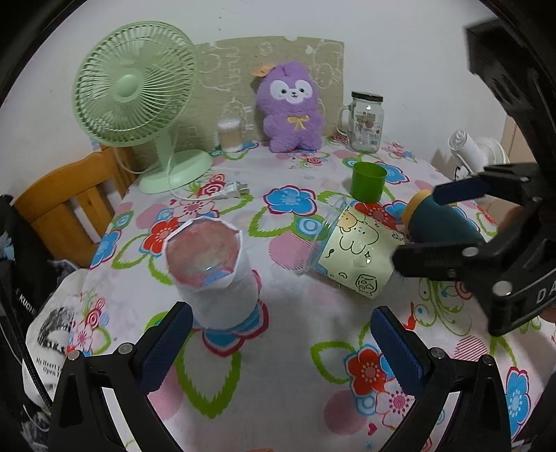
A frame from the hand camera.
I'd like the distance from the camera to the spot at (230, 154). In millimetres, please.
It's about 454 millimetres away.
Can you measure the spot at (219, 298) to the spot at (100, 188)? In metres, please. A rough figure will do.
That's roughly 0.58 metres.
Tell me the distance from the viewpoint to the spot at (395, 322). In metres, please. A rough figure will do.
Around 0.09 metres.
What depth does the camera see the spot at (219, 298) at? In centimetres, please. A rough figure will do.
About 14 centimetres from the camera.
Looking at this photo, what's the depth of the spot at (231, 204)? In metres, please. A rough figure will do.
Close to 0.30 metres.
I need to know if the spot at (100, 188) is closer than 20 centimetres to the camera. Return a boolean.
False
